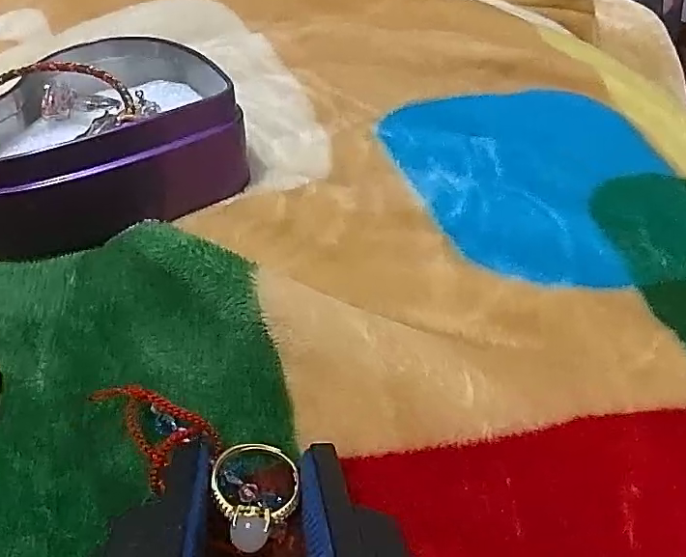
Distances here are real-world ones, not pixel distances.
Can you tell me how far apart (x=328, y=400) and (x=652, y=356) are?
0.08m

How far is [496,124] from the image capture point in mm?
207

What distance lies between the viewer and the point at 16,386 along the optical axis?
0.14m

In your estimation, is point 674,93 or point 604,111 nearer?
point 604,111

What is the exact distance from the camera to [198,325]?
0.14 m

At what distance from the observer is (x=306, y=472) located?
10.9 cm

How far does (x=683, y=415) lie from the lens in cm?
12.3

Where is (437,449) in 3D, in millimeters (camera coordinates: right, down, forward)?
(20, 34, 118)

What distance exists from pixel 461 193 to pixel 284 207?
5.4 centimetres

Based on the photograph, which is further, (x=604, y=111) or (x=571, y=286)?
(x=604, y=111)

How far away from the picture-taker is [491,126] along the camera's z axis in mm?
206

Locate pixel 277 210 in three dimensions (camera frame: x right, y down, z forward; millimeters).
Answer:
(-19, -20, 177)

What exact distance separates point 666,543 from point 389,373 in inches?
2.84

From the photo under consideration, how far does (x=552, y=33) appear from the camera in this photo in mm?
268

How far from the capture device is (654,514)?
0.349 ft

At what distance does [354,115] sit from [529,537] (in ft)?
0.52

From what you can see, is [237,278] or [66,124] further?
[66,124]

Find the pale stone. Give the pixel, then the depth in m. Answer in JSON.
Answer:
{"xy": [249, 532], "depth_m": 0.109}
